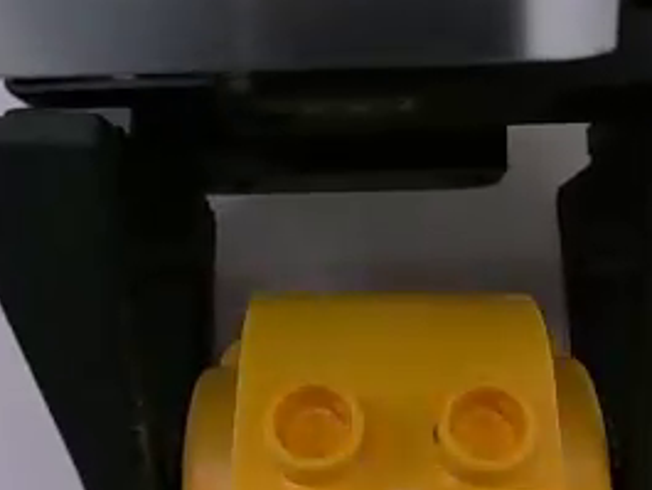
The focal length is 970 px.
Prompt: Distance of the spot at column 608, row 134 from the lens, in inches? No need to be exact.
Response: roughly 5 inches

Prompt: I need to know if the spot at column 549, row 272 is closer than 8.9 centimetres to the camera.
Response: no

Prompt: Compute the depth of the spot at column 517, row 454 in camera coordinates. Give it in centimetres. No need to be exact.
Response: roughly 9 centimetres

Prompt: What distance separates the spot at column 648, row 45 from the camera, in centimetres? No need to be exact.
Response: roughly 10 centimetres

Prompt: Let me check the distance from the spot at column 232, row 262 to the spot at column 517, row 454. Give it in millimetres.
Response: roughly 98 millimetres

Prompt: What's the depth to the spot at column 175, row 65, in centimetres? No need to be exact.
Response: roughly 7 centimetres

